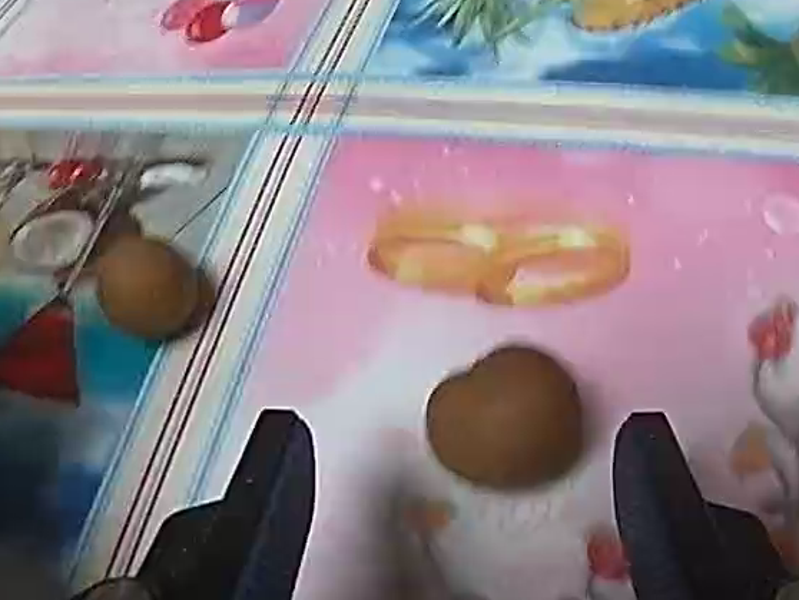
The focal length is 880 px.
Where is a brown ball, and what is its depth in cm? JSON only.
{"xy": [509, 415], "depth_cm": 13.2}
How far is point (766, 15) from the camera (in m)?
0.22
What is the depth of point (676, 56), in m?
0.21
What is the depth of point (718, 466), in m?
0.14
